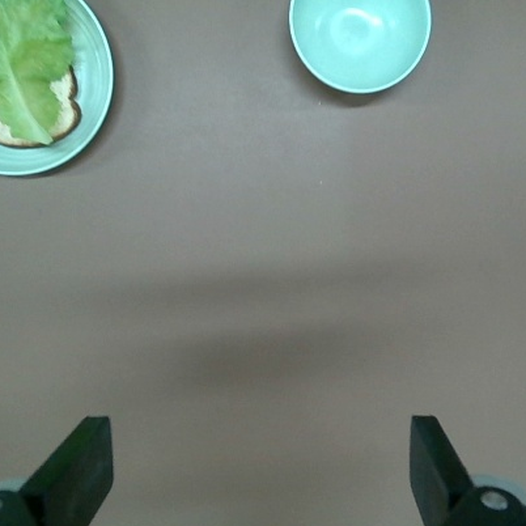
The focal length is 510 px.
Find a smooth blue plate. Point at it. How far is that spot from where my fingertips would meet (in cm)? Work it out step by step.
Where the fingertips would meet: pixel (262, 427), depth ≈ 16.4 cm
Smooth blue plate: pixel (361, 20), depth ≈ 51.2 cm
Ahead = object depth − fingertip depth = 51.2 − 16.4 = 34.8 cm
Right of the fingertips ≈ 7.8 cm
Down from the fingertips ≈ -28.1 cm
Straight-line distance = √(ahead² + right² + down²) = √(34.8² + 7.8² + (-28.1)²) = 45.4 cm
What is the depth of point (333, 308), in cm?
55.7
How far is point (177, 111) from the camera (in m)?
0.52
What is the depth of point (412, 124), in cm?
54.1
